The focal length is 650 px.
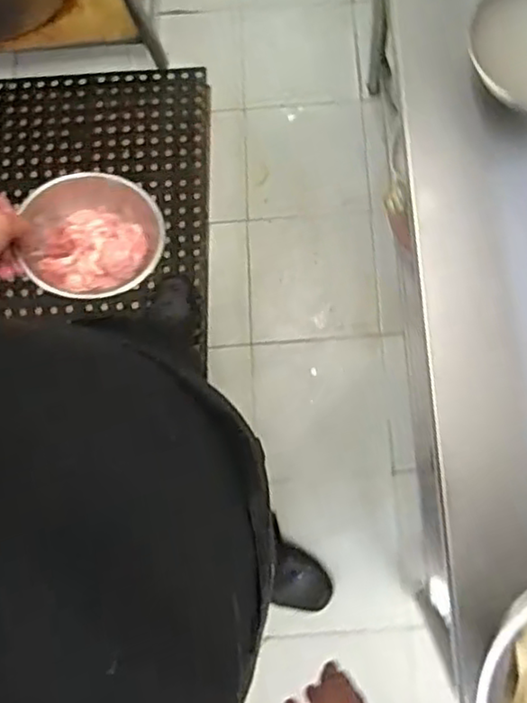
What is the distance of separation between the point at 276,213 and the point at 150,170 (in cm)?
35.2

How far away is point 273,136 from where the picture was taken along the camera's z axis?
1668mm

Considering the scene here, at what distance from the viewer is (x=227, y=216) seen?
5.422 feet

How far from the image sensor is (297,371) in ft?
5.199

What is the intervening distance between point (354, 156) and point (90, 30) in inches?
30.03

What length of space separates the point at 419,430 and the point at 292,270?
48.9 cm

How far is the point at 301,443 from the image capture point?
62.03 inches

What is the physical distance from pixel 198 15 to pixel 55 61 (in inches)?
16.45

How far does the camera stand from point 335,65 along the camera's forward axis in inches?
65.54

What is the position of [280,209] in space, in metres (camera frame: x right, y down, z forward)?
(0.051, -0.376, 1.632)

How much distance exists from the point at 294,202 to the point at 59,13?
2.549 feet

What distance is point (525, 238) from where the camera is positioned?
1.087 meters

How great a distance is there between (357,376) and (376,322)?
0.137 metres

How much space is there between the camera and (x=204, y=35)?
1770 millimetres

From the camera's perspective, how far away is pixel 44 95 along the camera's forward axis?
1771mm

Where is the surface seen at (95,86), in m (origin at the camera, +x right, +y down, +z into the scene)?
(-0.455, -0.741, 1.754)

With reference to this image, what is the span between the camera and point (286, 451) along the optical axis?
1.582 m

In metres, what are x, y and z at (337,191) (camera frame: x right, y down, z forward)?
(0.193, -0.416, 1.593)

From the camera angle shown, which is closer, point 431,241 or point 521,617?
point 521,617
